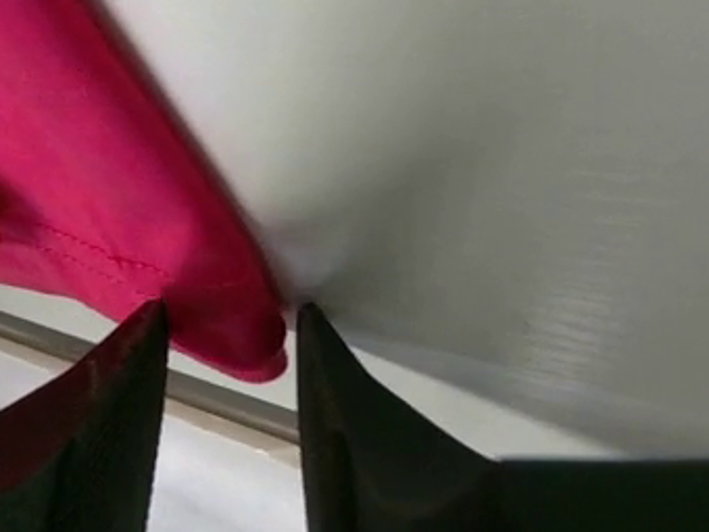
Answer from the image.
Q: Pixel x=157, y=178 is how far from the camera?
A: Roughly 11.8cm
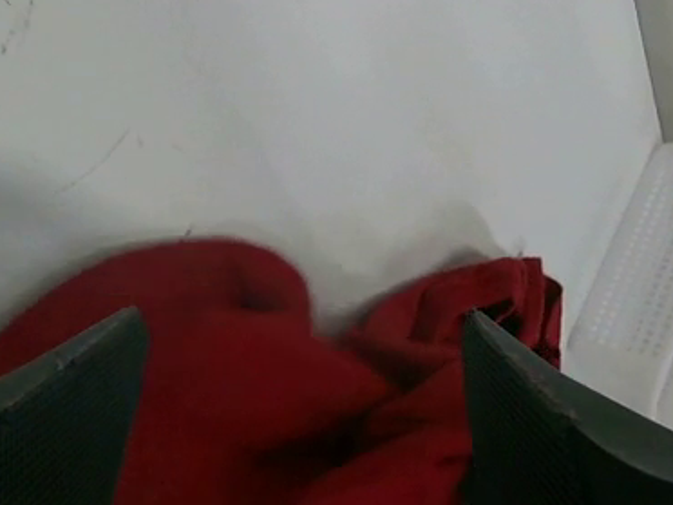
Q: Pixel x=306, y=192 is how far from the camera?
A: Roughly 34.8cm
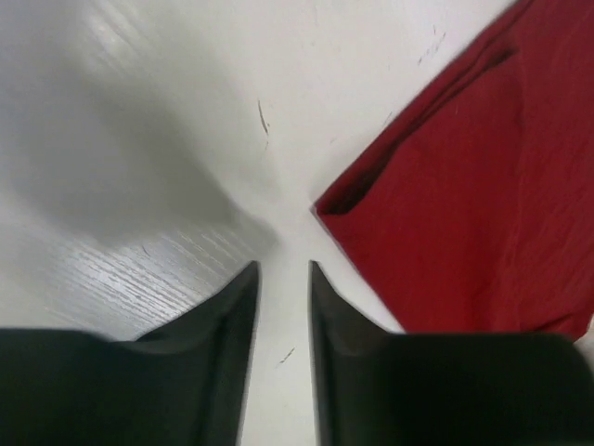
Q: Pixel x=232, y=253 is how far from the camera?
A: Roughly 16.2cm
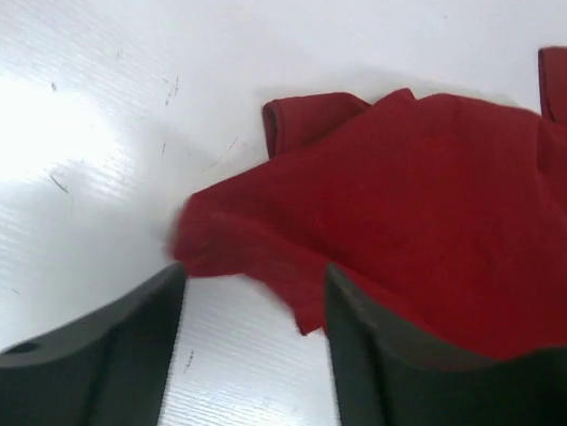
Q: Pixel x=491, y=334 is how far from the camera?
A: Roughly 43.7cm
